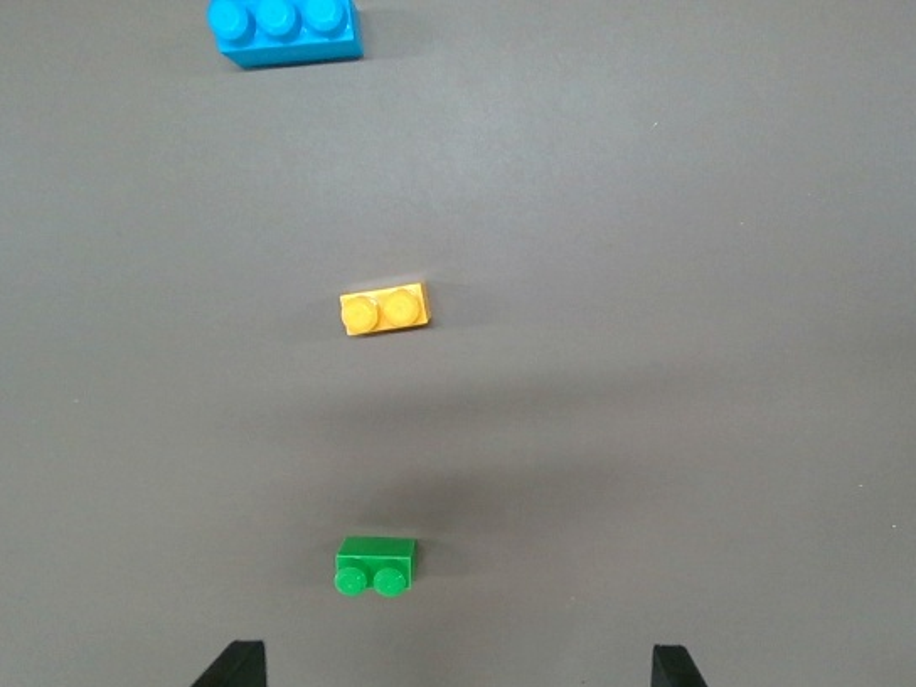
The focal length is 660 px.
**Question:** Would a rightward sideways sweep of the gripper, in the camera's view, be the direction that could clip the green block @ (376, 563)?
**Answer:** no

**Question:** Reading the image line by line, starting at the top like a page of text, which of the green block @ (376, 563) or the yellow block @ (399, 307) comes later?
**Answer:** the green block

